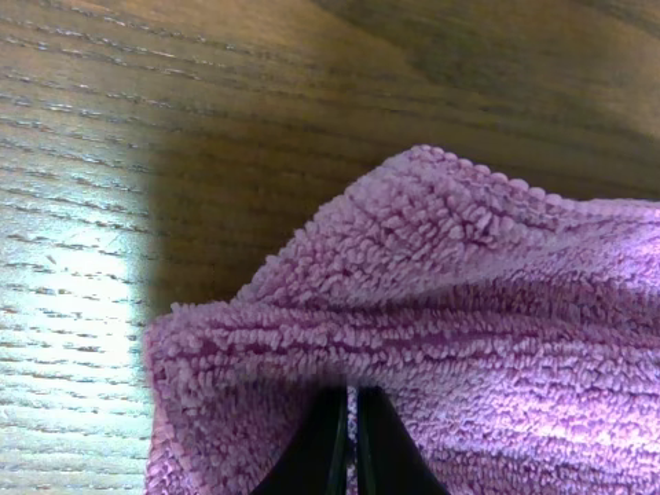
As far as I can tell, the spot at pixel (609, 285) is 9.1 centimeters from the camera.
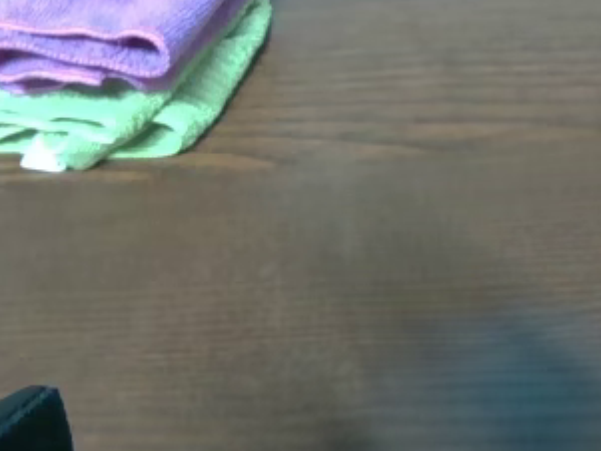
As far as I can tell, the spot at pixel (496, 316) is 24.7 centimeters from the camera.
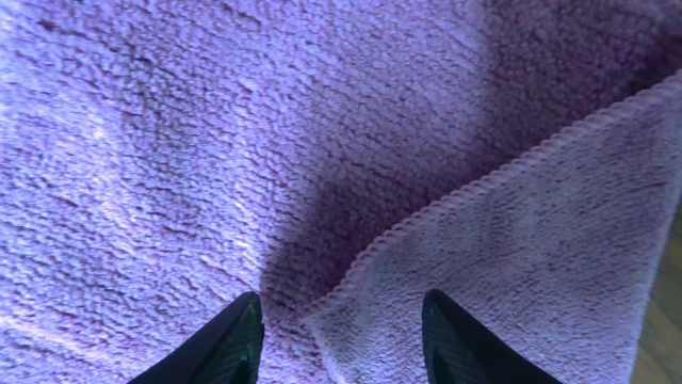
As far as I can tell, the spot at pixel (580, 349) is 12.6 centimeters from the camera.
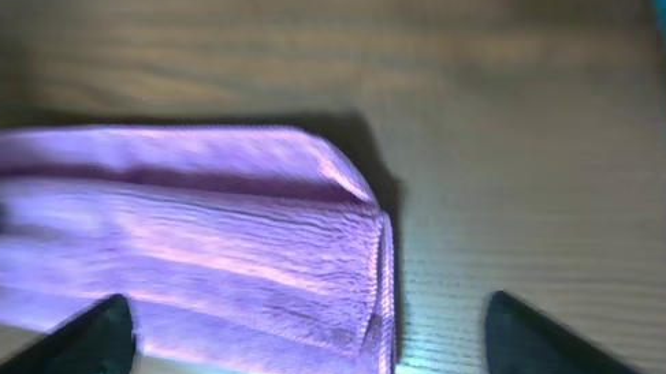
As far as I can tell, the spot at pixel (34, 195) is 26.5 centimeters from the camera.
